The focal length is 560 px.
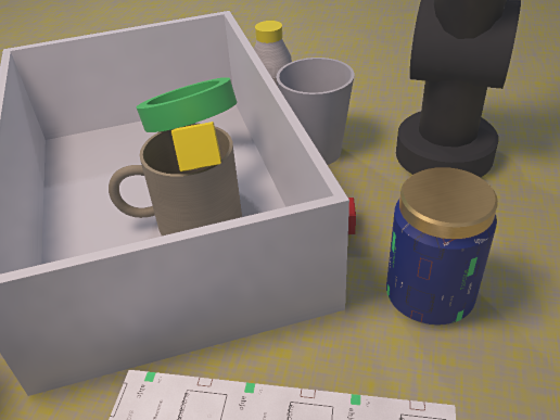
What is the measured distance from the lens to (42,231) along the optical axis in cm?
56.8

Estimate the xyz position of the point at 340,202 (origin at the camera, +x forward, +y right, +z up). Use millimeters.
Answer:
(396, 42, 5)

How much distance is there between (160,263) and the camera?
38.2 cm

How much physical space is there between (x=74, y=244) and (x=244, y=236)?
0.790ft

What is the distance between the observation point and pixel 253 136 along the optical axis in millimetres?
667

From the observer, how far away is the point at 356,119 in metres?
0.702

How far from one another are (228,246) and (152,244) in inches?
2.06

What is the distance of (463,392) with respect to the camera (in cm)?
41.0

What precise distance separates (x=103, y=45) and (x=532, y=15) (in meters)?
0.668

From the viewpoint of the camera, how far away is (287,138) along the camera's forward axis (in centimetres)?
50.2

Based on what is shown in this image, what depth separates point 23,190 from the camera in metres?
0.531

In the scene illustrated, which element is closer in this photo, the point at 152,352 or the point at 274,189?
the point at 152,352

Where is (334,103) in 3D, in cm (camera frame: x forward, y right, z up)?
(57.4, 5.5, 10.8)

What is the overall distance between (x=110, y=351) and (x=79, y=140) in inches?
14.00

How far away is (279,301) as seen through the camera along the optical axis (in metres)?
0.443
